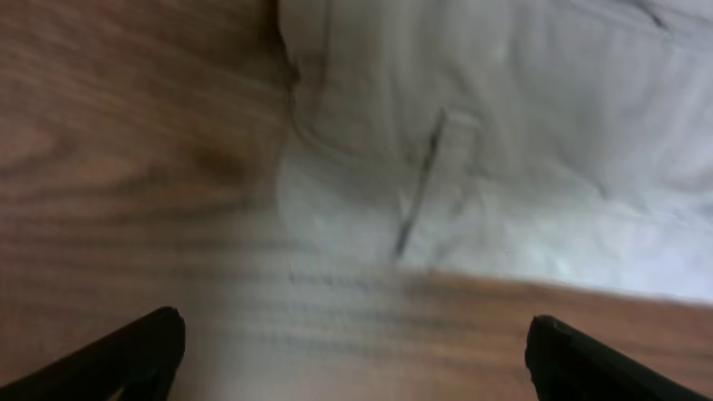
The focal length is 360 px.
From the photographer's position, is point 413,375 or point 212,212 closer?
point 212,212

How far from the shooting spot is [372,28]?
0.363 feet

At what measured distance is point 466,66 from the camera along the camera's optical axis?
11.5cm

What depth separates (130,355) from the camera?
0.242 feet

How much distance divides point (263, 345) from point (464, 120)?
0.124 meters

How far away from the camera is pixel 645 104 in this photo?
0.392 feet

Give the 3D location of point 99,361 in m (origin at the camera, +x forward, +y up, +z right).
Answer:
(0.065, -0.029, -0.047)

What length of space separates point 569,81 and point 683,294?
10.6 centimetres

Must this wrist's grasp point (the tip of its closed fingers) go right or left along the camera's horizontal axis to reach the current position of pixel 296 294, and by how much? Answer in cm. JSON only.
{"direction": "left", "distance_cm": 2.4}

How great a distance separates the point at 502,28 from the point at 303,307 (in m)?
0.125

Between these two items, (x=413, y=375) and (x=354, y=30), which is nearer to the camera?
(x=354, y=30)

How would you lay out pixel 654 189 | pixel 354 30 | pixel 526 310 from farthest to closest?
pixel 526 310 → pixel 654 189 → pixel 354 30

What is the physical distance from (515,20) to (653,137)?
0.213 feet

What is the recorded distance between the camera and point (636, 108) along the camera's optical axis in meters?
0.120

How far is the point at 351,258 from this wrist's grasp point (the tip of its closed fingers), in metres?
0.048

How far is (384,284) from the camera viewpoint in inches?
5.75

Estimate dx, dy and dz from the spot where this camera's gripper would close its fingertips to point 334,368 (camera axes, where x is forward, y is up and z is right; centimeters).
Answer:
(6.8, -4.1, -1.0)

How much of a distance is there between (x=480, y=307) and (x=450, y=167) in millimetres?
64

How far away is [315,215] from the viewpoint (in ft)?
0.441

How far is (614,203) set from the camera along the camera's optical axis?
0.437 feet

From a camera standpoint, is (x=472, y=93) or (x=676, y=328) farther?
(x=676, y=328)

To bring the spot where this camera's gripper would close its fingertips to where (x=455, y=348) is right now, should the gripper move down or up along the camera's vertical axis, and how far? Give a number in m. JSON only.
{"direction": "down", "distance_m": 0.031}

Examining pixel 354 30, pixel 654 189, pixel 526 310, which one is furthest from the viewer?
pixel 526 310

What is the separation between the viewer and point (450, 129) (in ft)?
0.402

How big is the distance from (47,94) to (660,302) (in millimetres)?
243

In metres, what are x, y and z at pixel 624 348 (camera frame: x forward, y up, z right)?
(0.159, -0.065, 0.118)

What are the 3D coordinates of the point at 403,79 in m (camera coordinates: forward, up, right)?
(0.116, 0.039, 0.015)
